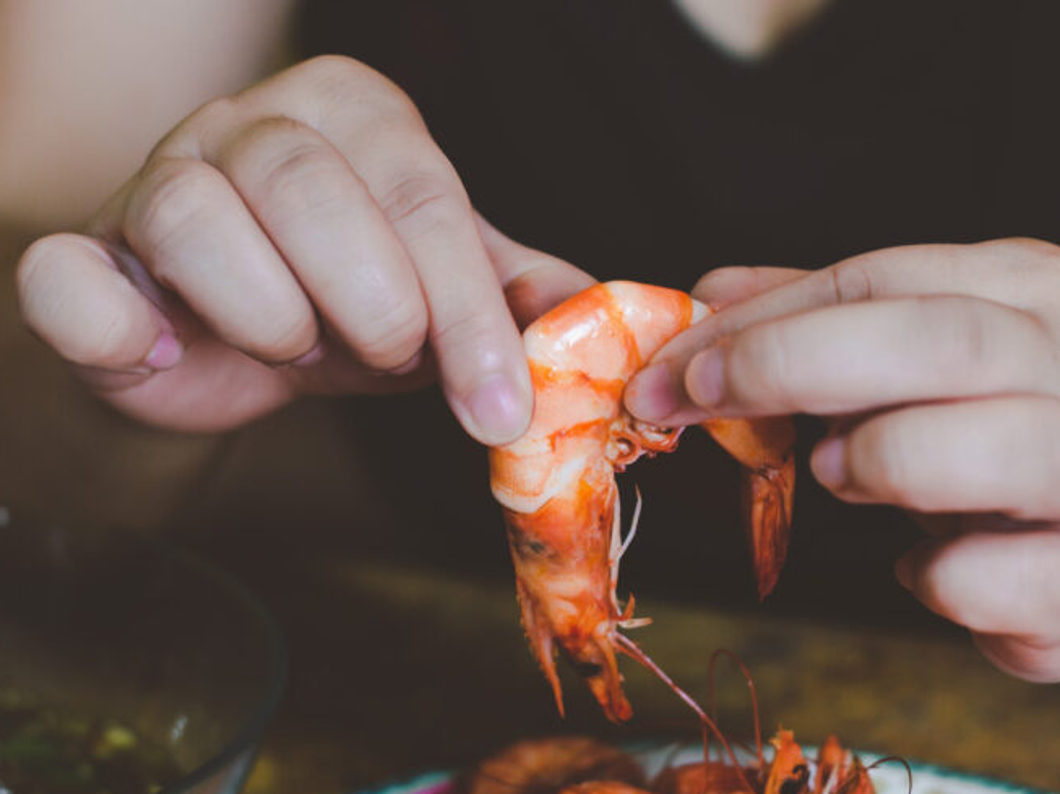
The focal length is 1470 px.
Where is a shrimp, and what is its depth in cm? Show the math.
Position in the image: (585, 478)
Edges: (562, 712), (633, 283)
Size in pixels = sqrt((633 - 562)^2 + (712 - 283)^2) = 435 px
Real size ≈ 7.4 cm
Distance from the camera = focal length * real size / size in pixels = 1470 * 7.4 / 435 = 25.0 cm
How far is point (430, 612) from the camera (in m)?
0.35
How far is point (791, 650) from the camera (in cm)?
34.6
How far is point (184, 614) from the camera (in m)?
0.27
